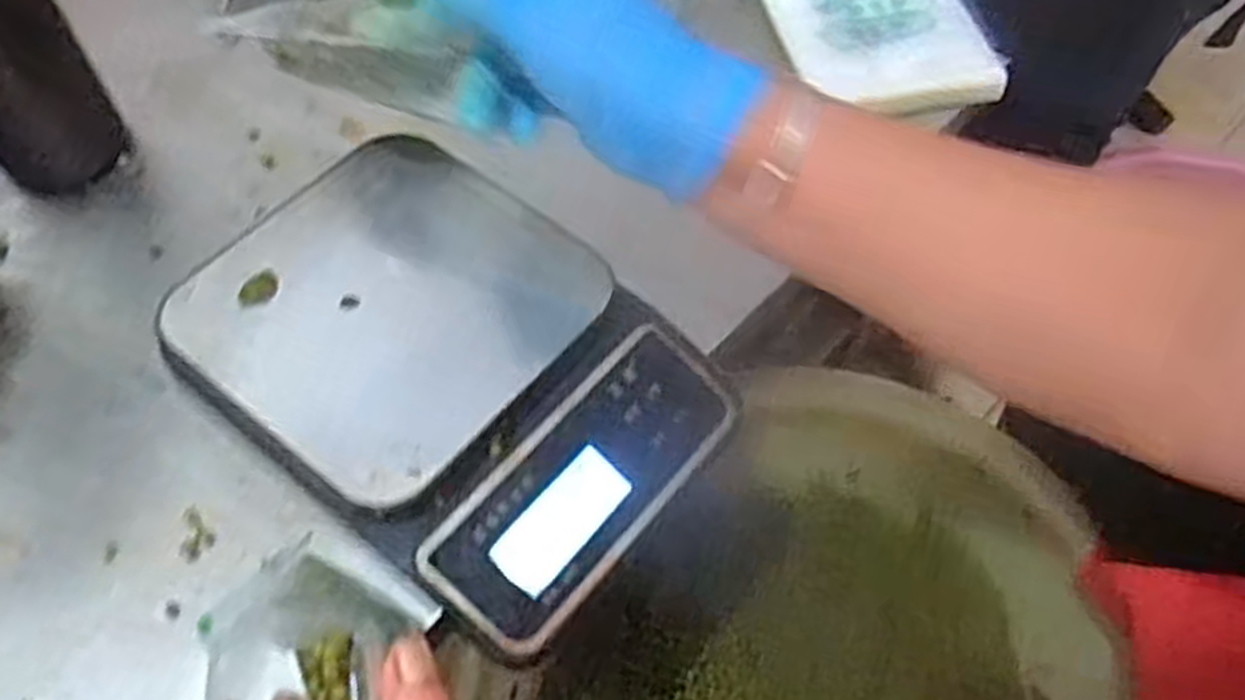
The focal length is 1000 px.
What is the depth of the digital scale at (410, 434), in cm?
42.5
